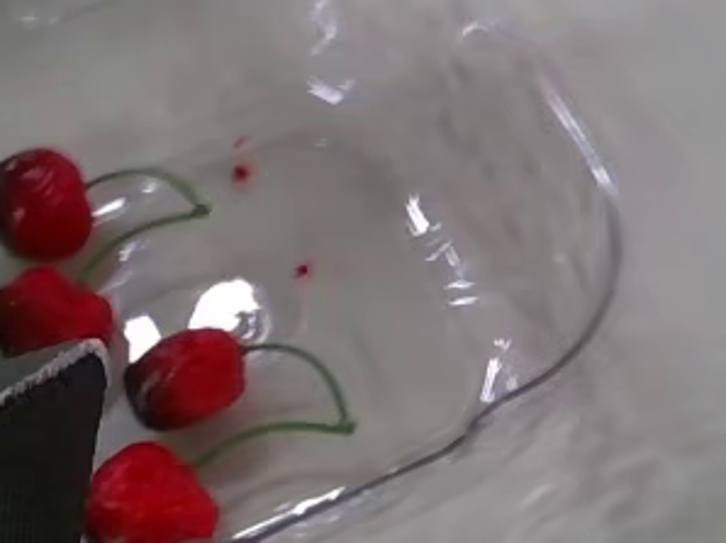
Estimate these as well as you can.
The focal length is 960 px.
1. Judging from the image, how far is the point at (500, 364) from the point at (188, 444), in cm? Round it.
Around 9 centimetres, point to point.
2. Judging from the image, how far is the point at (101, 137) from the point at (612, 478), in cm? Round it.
Around 18 centimetres, point to point.
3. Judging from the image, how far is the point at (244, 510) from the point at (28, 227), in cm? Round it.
Around 10 centimetres, point to point.
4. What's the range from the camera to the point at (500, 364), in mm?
Depth: 260 millimetres.
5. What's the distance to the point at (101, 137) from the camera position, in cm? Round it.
Roughly 30 centimetres from the viewpoint.
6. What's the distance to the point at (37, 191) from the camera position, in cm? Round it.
It's roughly 26 centimetres from the lens.
